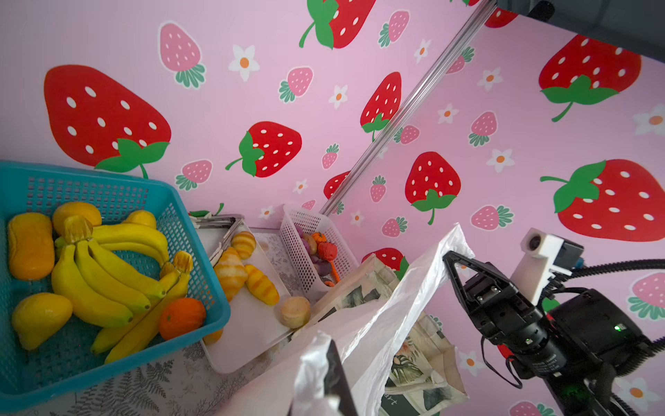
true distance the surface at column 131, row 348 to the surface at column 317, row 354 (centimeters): 42.1
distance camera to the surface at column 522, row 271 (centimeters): 31.4
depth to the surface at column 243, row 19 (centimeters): 42.5
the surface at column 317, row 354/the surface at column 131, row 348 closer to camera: surface at column 317, row 354
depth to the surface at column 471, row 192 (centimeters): 69.7
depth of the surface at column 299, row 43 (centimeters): 50.5
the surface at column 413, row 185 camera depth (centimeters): 80.6
